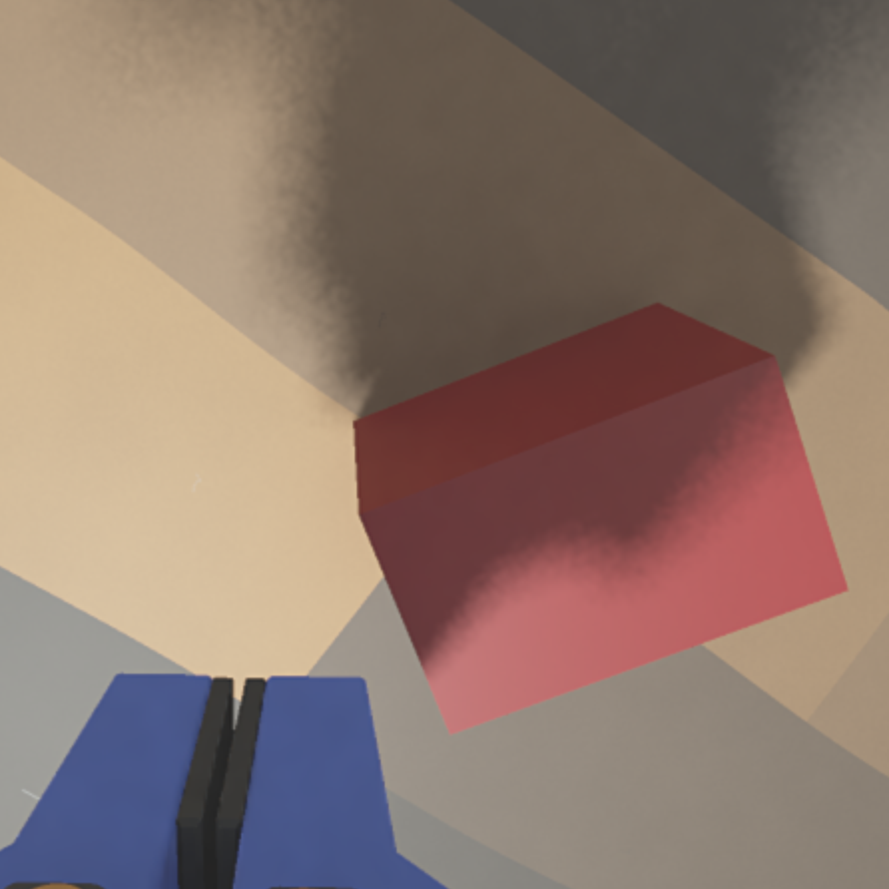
Looking down the gripper's axis, the fingertips are behind the block by 2.2 cm.
Looking down the gripper's axis, the fingertips are behind the spot at pixel column 846, row 315 by 6.6 cm.
Looking down the gripper's axis, the fingertips are behind the spot at pixel column 874, row 98 by 6.7 cm.
Looking down the gripper's axis, the fingertips are behind the spot at pixel column 499, row 70 by 6.6 cm.
